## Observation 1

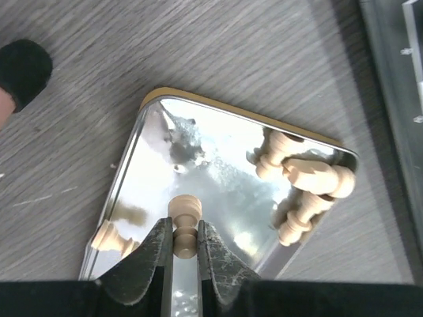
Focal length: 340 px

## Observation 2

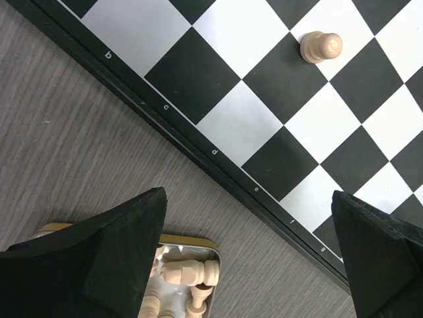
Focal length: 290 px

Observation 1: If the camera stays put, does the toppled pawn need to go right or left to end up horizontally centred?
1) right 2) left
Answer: 2
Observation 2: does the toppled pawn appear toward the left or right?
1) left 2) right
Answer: 2
